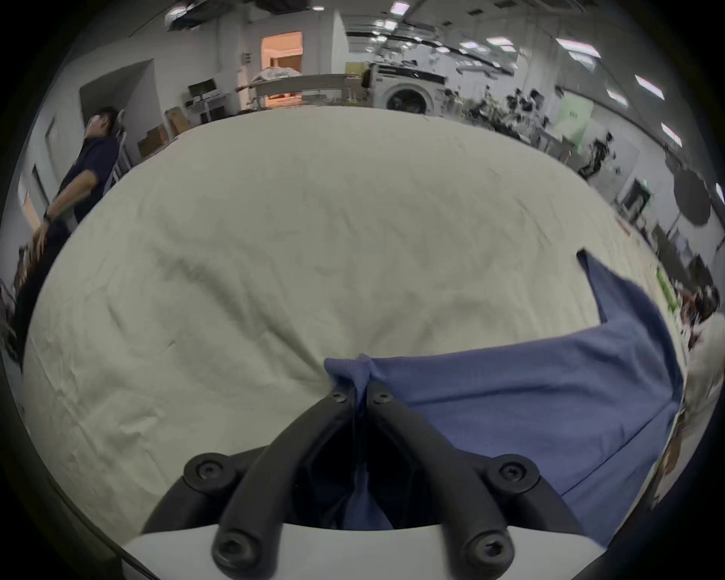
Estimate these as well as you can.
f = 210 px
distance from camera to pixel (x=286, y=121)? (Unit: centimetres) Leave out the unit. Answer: 39
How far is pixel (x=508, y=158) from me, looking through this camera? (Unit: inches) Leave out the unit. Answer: 15
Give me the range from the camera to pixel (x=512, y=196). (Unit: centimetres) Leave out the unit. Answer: 24
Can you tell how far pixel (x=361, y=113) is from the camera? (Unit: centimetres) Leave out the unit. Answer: 47
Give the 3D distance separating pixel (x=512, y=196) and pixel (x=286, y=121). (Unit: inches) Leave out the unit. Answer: 20
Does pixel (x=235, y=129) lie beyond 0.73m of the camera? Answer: No.
